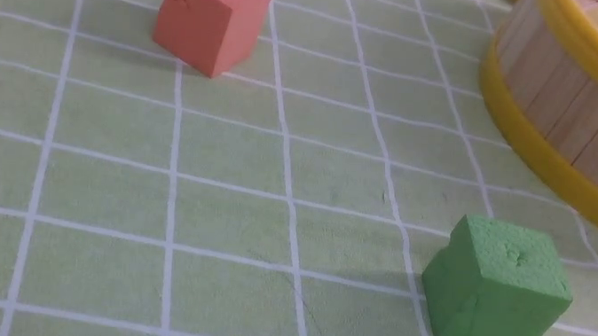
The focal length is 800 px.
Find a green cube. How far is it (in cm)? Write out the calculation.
Location: (496, 287)
Opposite edges: (425, 269), (568, 305)
Span in the image = √((568 − 425)² + (305 − 269)²) = 147 px
Real span ≈ 5.1 cm
Depth = focal length × real span / span in the image = 800 × 5.1 / 147 = 27.8 cm
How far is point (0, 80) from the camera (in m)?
0.306
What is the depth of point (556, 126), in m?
0.374
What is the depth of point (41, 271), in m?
0.250
